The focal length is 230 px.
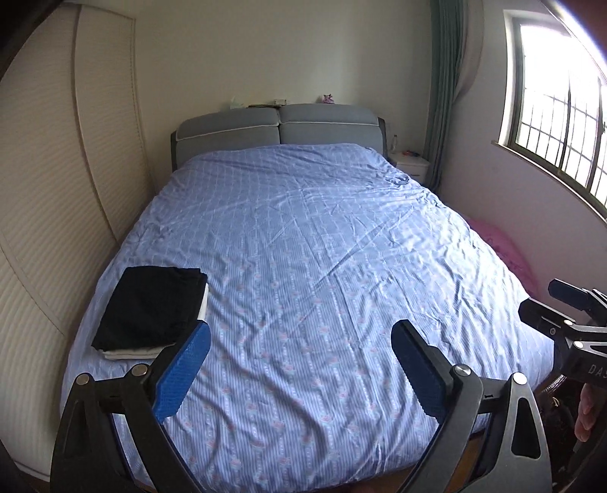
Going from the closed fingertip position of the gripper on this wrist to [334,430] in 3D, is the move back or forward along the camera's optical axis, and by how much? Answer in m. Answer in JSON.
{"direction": "forward", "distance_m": 0.242}

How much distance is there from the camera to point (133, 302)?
519 mm

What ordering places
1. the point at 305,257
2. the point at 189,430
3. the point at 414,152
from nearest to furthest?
the point at 189,430
the point at 305,257
the point at 414,152

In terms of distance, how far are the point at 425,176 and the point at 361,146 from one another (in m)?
0.910

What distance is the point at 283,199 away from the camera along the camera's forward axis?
1077mm

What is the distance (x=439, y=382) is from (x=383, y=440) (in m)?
0.466

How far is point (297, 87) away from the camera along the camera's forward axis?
5.664 ft

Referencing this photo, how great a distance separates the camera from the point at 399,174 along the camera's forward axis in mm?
1420

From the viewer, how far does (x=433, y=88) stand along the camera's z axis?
159.7 centimetres

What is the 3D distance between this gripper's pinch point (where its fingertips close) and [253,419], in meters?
0.412

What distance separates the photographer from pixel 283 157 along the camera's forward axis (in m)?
1.488

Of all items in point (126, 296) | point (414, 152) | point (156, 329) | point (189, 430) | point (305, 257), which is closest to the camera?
point (189, 430)

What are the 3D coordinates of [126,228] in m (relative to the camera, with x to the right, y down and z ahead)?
(-1.483, -0.241, 1.578)

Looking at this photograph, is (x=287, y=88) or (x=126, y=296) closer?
(x=126, y=296)

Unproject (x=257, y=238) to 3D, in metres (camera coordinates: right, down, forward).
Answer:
(-0.152, -0.066, 0.839)

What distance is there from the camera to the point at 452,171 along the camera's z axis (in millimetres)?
1795

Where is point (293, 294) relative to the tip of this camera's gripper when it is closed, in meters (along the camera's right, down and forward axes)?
(-0.017, 0.072, 0.510)

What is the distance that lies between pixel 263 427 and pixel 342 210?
871 millimetres

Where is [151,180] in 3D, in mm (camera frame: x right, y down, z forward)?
(-1578, -811, 2010)

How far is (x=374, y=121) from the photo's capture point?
5.819 ft

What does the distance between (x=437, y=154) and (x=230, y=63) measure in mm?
2141

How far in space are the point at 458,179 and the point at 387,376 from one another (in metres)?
2.093

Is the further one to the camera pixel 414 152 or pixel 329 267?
pixel 414 152

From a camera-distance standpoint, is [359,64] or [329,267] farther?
[359,64]

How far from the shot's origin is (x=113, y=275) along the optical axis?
70.0 cm

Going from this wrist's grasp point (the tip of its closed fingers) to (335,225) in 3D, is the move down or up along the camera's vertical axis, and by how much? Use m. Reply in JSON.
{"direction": "up", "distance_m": 0.157}

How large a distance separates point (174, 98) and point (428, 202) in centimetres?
228.7
